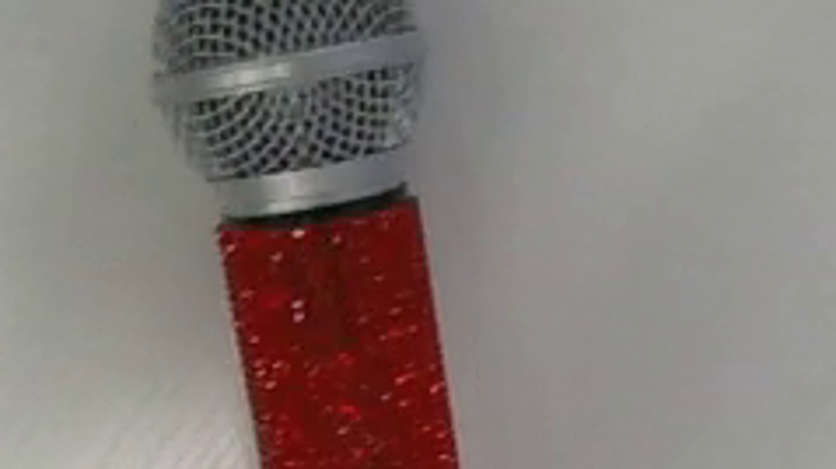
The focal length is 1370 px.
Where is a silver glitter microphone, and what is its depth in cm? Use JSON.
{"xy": [292, 57], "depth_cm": 22.6}
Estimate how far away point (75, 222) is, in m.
0.271
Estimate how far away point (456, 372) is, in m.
0.293
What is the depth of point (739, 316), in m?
0.305
